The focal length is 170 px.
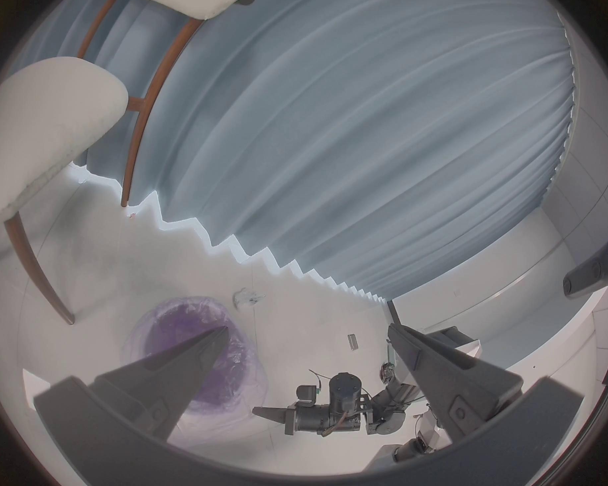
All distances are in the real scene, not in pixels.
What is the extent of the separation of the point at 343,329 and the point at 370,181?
982 millimetres

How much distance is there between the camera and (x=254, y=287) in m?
0.75

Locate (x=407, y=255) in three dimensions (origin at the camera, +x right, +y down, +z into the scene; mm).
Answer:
(767, 90, 1154)

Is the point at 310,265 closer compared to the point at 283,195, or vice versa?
the point at 283,195

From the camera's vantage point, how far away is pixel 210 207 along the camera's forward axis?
60.7 cm

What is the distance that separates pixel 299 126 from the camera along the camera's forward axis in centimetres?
40.9

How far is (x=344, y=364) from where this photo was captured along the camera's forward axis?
90.8 centimetres

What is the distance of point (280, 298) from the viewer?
0.84m

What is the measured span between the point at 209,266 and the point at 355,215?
0.63m

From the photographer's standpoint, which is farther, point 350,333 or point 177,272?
point 350,333

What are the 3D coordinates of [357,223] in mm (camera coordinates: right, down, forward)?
(268, -99, 841)

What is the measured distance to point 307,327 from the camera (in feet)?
2.85

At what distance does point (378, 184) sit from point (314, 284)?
75.5 cm

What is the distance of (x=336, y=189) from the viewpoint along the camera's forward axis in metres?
0.56

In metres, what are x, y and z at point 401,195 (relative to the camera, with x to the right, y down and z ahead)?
(0.441, -0.215, 0.694)

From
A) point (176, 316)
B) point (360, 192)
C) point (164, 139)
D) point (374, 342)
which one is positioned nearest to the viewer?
point (176, 316)

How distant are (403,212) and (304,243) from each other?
1.634ft

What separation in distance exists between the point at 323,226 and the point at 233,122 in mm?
532

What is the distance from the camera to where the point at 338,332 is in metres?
1.05

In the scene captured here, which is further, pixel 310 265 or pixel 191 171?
pixel 310 265

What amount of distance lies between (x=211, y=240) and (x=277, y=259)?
355 mm

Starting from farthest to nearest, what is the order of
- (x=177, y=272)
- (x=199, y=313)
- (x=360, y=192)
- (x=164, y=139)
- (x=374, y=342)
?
(x=374, y=342), (x=360, y=192), (x=177, y=272), (x=164, y=139), (x=199, y=313)

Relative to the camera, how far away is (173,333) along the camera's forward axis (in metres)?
0.26
